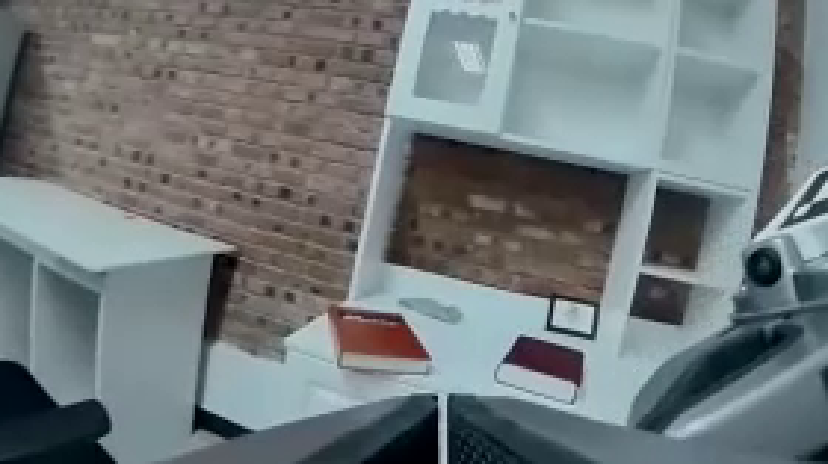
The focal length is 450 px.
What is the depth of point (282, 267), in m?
1.54
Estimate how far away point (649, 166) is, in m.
1.09
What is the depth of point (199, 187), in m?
1.60
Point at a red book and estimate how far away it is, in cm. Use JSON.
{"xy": [371, 338], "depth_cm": 84.9}
